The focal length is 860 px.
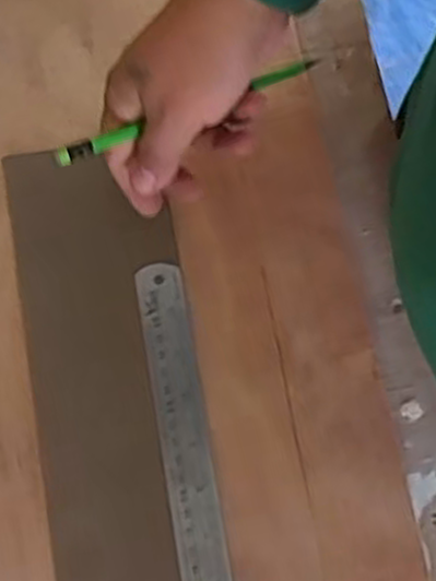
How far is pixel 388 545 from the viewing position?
1.640ft

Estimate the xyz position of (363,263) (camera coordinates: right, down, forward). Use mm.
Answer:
(89, -17, 539)

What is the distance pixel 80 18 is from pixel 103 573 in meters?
0.340

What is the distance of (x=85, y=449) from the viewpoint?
0.506 metres

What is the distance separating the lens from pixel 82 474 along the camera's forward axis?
0.503 metres

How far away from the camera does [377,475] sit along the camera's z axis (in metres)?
0.506

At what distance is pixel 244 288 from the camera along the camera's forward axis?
1.710 feet

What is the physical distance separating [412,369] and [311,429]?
72 millimetres

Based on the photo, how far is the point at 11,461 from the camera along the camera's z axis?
0.497 m

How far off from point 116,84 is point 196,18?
0.063m

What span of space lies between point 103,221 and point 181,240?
49mm

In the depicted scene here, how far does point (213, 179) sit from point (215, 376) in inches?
4.65

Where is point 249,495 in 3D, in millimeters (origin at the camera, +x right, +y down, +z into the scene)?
(17, 116, 502)

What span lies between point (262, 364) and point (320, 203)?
0.107 metres

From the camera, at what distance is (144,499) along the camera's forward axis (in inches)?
19.91

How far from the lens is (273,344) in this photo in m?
0.518

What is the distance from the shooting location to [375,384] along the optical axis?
520 millimetres

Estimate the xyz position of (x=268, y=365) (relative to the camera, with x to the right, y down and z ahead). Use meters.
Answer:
(0.029, 0.044, 0.516)
